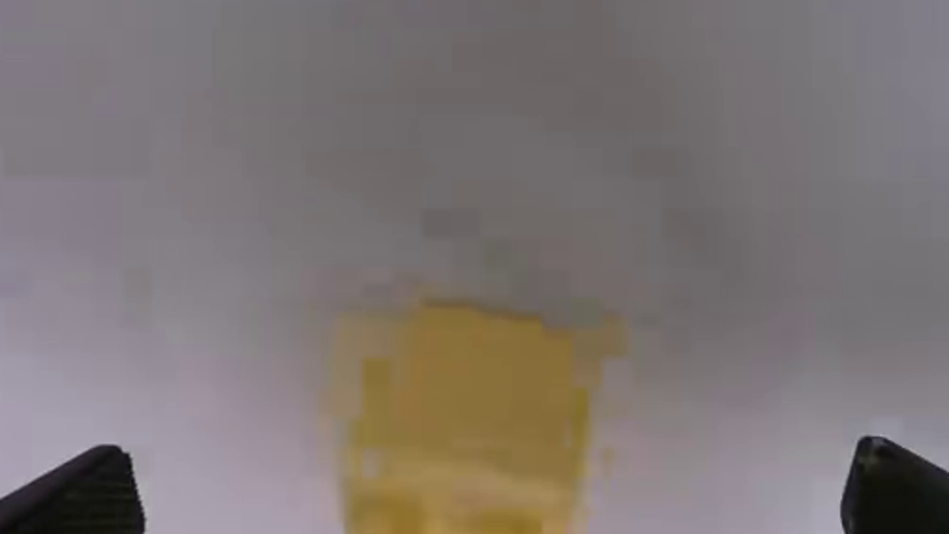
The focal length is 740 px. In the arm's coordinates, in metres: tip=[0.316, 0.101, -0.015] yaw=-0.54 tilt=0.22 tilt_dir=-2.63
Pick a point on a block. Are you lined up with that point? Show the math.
Block: pixel (473, 435)
Spot straight below the gripper: (502, 380)
Gap right in the image: about -0.004 m
Gap up in the image: about -0.006 m
Image right, in the arm's axes = (cos(yaw), sin(yaw)) = (cos(-0.54), sin(-0.54)) = (0.858, -0.514)
Image up, in the arm's axes = (-sin(yaw), cos(yaw)) = (0.514, 0.858)
Move = gap right * image right + gap up * image up = -0.004 * (0.858, -0.514) + (-0.006) * (0.514, 0.858) = (-0.007, -0.003) m
Target = tip + move = (0.316, 0.101) + (-0.007, -0.003) = (0.309, 0.098) m
Length of the move = sqrt((-0.007)^2 + (-0.003)^2) = 0.008 m
Lined up (within 0.02 m)? 0.008 < 0.02, so yes
